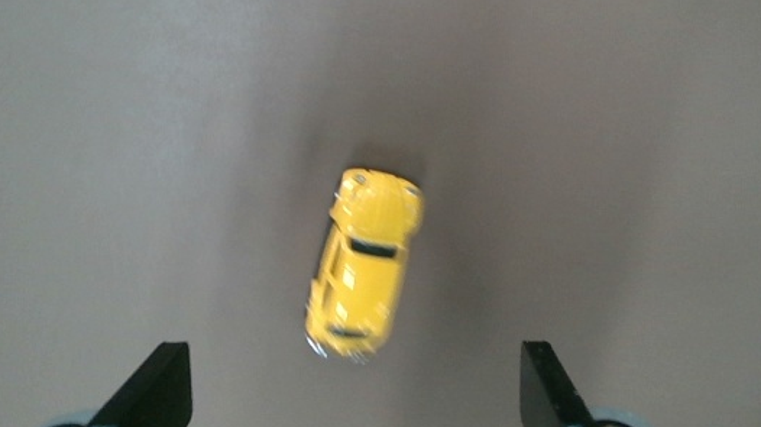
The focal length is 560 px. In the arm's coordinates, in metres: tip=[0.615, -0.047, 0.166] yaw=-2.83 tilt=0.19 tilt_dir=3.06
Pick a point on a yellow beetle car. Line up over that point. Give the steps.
Yellow beetle car: pixel (376, 213)
Where the gripper would land: (325, 206)
Offset right in the picture: about 0.025 m
Offset up in the picture: about 0.003 m
Picture right, in the arm's axes = (cos(yaw), sin(yaw)) = (cos(-2.83), sin(-2.83)) = (-0.952, -0.307)
Picture up, in the arm's axes = (-sin(yaw), cos(yaw)) = (0.307, -0.952)
Move = offset right * picture right + offset up * picture up = 0.025 * (-0.952, -0.307) + 0.003 * (0.307, -0.952) = (-0.023, -0.011) m
Goal = tip + move = (0.615, -0.047) + (-0.023, -0.011) = (0.592, -0.058) m
Distance to move = sqrt((-0.023)^2 + (-0.011)^2) = 0.025 m
Lined up to begin with (within 0.02 m)? 0.025 >= 0.02, so no
